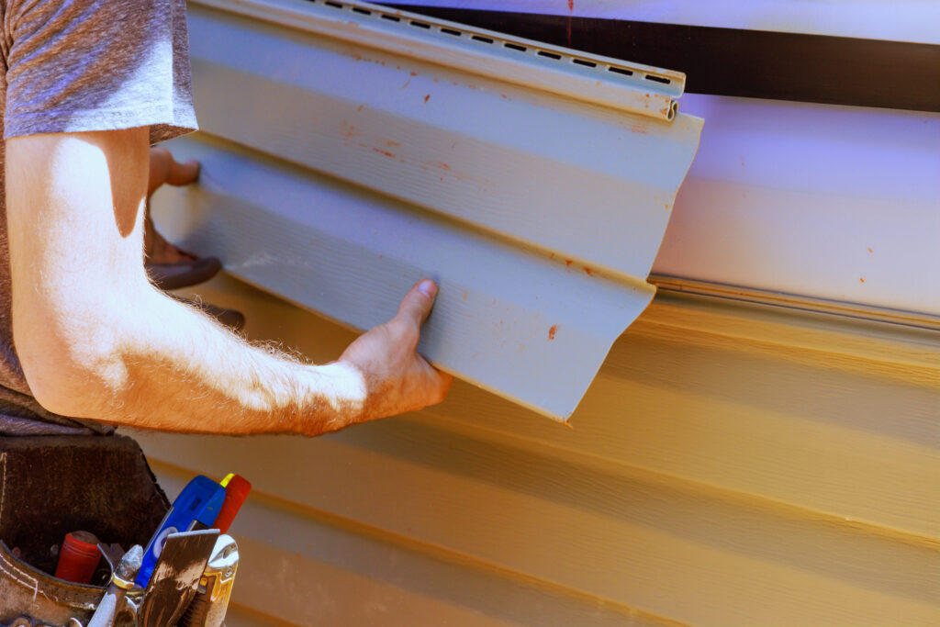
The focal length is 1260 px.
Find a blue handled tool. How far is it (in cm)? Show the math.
Location: (184, 519)
Opposite edges: (133, 582), (216, 481)
Span in the image = sqrt((216 - 133)^2 + (582 - 481)^2) = 131 px
Real span: about 10.5 cm
Distance from the camera = focal length * real span / span in the image = 1260 * 10.5 / 131 = 101.0 cm
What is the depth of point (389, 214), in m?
1.18
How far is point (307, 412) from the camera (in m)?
1.00
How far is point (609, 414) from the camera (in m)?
1.18
